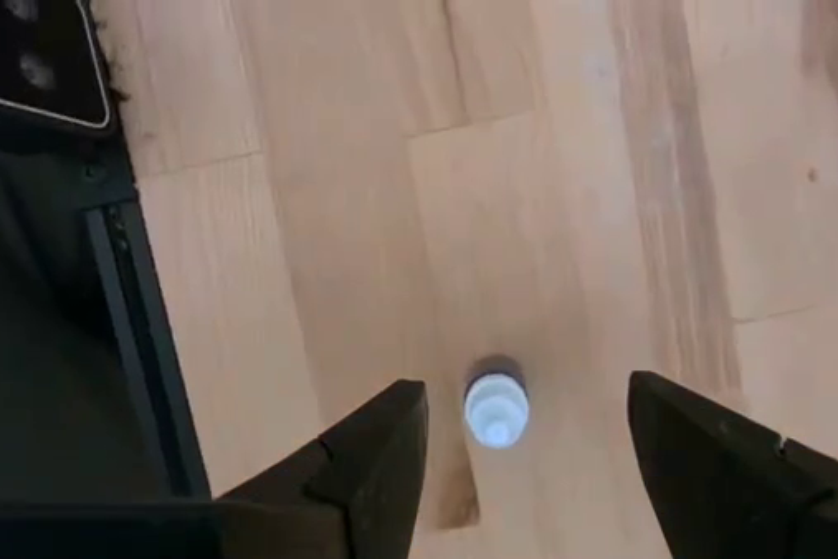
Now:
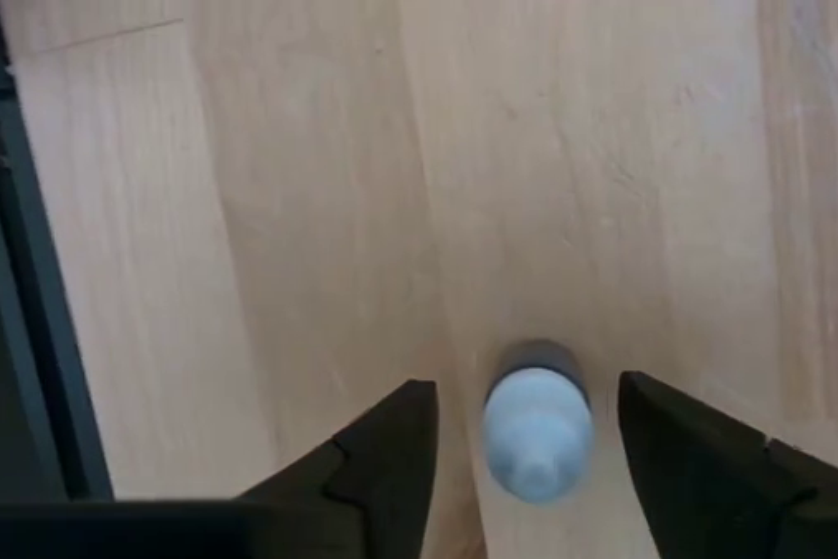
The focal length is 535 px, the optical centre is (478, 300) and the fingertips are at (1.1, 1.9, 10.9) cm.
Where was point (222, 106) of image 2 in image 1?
[289, 209]
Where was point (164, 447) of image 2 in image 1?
[241, 427]
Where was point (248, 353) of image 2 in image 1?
[305, 364]
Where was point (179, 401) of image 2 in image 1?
[253, 395]
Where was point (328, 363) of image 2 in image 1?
[362, 368]
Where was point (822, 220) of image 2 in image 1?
[674, 272]
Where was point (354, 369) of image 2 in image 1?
[379, 371]
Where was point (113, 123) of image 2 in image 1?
[209, 219]
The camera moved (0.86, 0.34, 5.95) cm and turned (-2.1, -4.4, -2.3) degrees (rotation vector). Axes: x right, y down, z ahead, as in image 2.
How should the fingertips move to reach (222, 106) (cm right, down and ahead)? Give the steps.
Match in image 1: (289, 209)
Lens distortion: small
Corrected for the turn = (289, 209) rotated by (2.1, 4.4, 2.3) degrees = (337, 184)
Parallax in x = 337 − 222 = 115 px
Pixels from centre = 337 − 478 = -141 px
Depth = (focal length × move right − pixels from centre × move ahead) / parallax = (535 × 0.86 − (-141) × 5.95) / 115 = (460.1 − (-838.95)) / 115 = 1299.05 / 115 = 11.3 cm
Right of the camera = (x − centre x) × depth / focal length = (222 − 478) × 11.3 / 535 = -5.4 cm
Down from the camera = (y − centre y) × depth / focal length = (106 − 300) × 11.3 / 535 = -4.1 cm
Offset = (right, down, depth) − fingertips = (-5.4, -4.1, 11.3) − (1.1, 1.9, 10.9) = (-6.5, -6.0, 0.4) cm
Would closing now pinch that exact spot? no
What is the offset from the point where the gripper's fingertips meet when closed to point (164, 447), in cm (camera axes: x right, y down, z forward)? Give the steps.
Match in image 1: (241, 427)
Lens distortion: small
Corrected for the turn = (241, 427) rotated by (2.1, 4.4, 2.3) degrees = (286, 395)
Parallax in x = 286 − 164 = 122 px
Pixels from centre = 286 − 478 = -192 px
Depth = (focal length × move right − pixels from centre × move ahead) / parallax = (535 × 0.86 − (-192) × 5.95) / 122 = (460.1 − (-1142.4)) / 122 = 1602.5 / 122 = 13.1 cm
Right of the camera = (x − centre x) × depth / focal length = (164 − 478) × 13.1 / 535 = -7.7 cm
Down from the camera = (y − centre y) × depth / focal length = (447 − 300) × 13.1 / 535 = 3.6 cm
Offset = (right, down, depth) − fingertips = (-7.7, 3.6, 13.1) − (1.1, 1.9, 10.9) = (-8.8, 1.7, 2.2) cm
Would closing now pinch that exact spot? no
